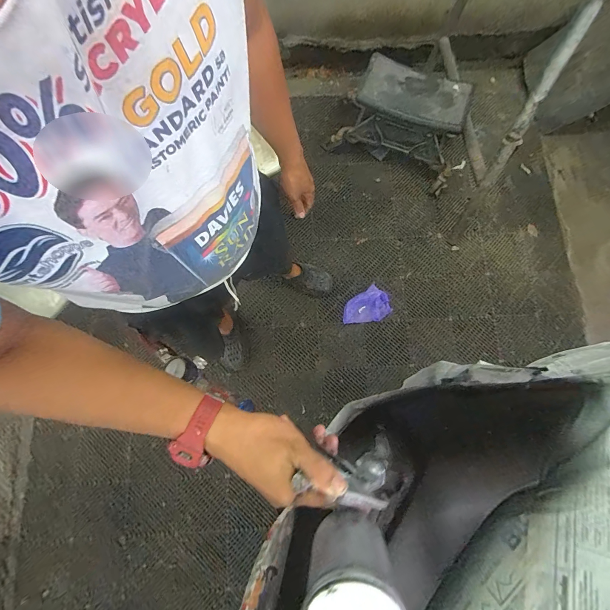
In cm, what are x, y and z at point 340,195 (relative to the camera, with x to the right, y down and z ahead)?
(17.9, -54.7, 157.6)

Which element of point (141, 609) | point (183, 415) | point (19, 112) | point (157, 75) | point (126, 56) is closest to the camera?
point (19, 112)

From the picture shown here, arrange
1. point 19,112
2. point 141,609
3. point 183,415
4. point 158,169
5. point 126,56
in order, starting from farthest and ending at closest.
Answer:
1. point 141,609
2. point 183,415
3. point 158,169
4. point 126,56
5. point 19,112

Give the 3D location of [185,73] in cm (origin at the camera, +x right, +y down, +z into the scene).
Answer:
(-8.8, -17.1, 23.3)

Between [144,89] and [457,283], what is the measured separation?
1.510 metres

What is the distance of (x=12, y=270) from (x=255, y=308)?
117.2 centimetres

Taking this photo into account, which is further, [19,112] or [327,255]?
[327,255]

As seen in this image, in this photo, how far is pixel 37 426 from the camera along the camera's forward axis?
1.311 meters

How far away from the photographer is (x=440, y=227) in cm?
152.5

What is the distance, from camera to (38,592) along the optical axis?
118.8 centimetres

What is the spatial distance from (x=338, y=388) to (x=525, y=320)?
0.903 metres

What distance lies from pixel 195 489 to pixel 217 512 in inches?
4.93

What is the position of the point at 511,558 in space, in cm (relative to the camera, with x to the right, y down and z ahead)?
(23.1, 28.4, 35.3)

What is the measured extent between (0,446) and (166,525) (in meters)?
0.762

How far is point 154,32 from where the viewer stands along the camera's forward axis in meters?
0.202

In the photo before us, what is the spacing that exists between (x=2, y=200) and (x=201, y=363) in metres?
0.296

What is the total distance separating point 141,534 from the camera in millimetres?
1233

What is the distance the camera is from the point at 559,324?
1.417 meters

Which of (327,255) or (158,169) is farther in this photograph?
(327,255)

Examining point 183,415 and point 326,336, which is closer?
point 183,415

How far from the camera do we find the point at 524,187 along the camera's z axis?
1.567 m

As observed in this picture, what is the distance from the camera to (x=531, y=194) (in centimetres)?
154.8

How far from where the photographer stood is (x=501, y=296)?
146.4cm
